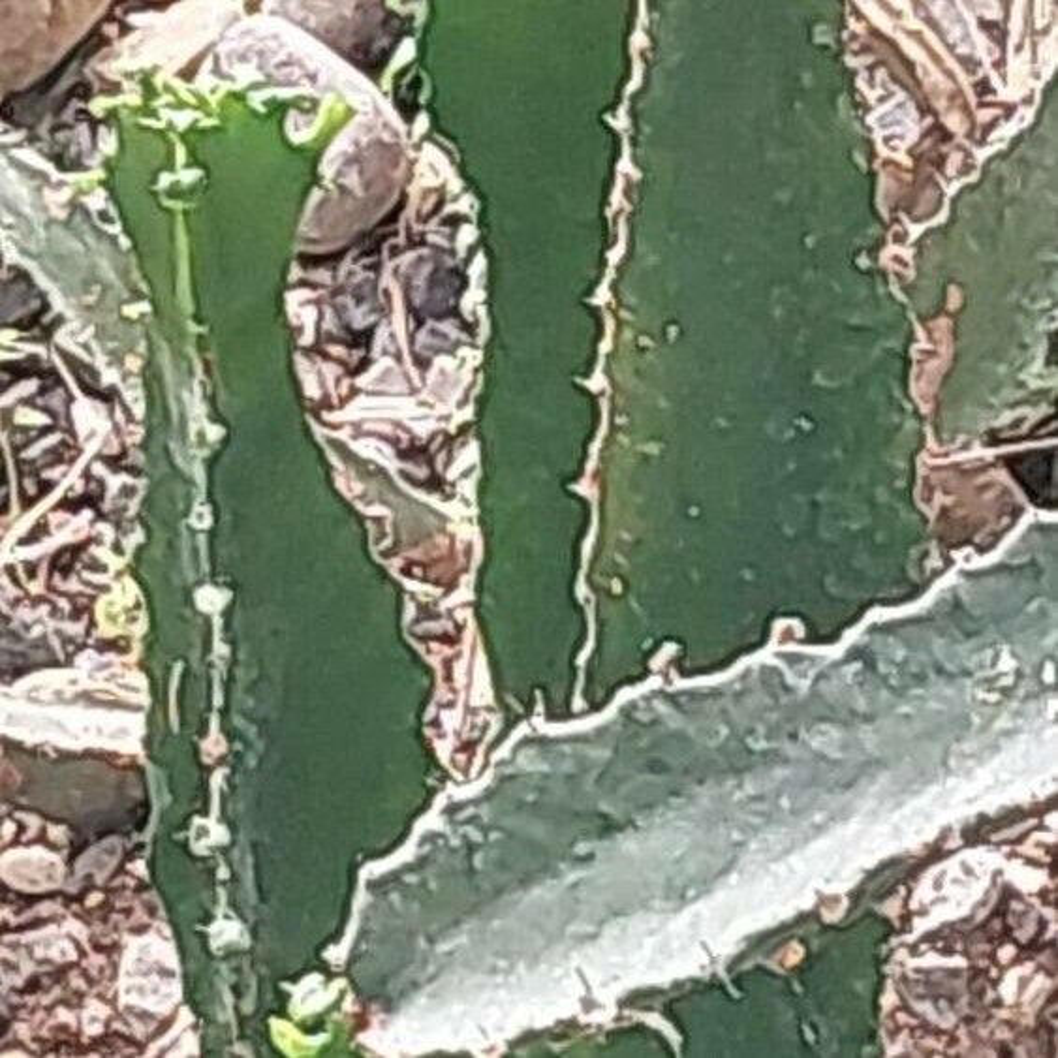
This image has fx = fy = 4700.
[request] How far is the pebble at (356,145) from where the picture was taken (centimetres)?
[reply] 103.6
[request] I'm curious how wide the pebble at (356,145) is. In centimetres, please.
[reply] 3.3
